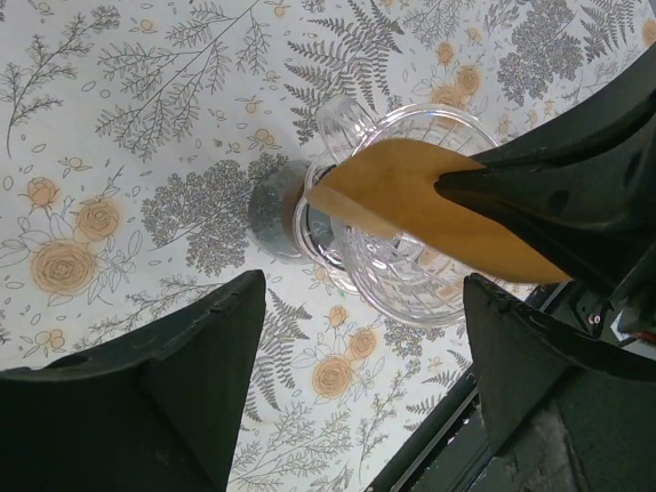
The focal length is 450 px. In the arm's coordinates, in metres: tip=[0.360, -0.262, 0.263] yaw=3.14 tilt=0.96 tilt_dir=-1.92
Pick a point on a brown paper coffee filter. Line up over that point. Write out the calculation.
Brown paper coffee filter: at (380, 192)
Where the gripper would land: (232, 246)
Offset right in the picture ~ 0.013 m
Offset up in the picture ~ 0.031 m
Picture right, in the arm's axes = (cos(yaw), sin(yaw)) = (cos(3.14), sin(3.14)) = (-1.000, 0.002)
Picture up, in the arm's axes = (-sin(yaw), cos(yaw)) = (-0.002, -1.000)
Move = offset right * picture right + offset up * picture up = 0.013 * (-1.000, 0.002) + 0.031 * (-0.002, -1.000) = (-0.013, -0.031) m
Goal = tip + move = (0.360, -0.262) + (-0.013, -0.031) = (0.347, -0.293) m
Distance to move = sqrt((-0.013)**2 + (-0.031)**2) = 0.034 m
Lined up before the move (within 0.02 m)? 0.034 >= 0.02, so no
